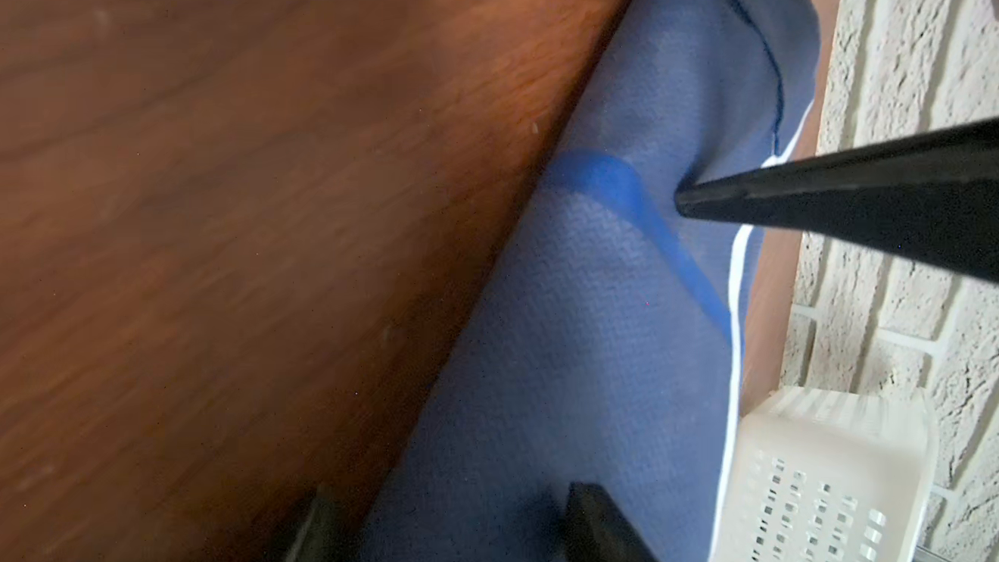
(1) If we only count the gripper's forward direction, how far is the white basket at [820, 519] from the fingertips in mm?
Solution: approximately 158mm
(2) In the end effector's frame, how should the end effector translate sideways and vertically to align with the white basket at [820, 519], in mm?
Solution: right 231mm, down 215mm
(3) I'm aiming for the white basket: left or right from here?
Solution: right
